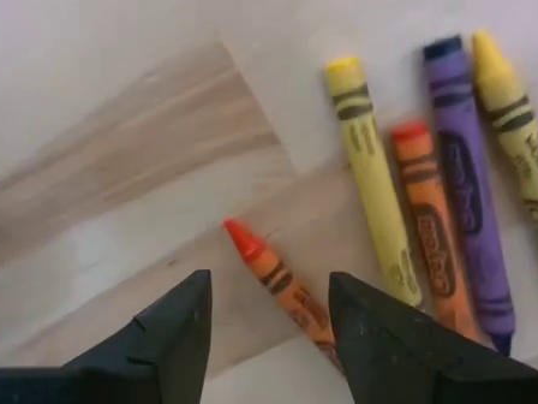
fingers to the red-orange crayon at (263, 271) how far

0.5 centimetres in a straight line.

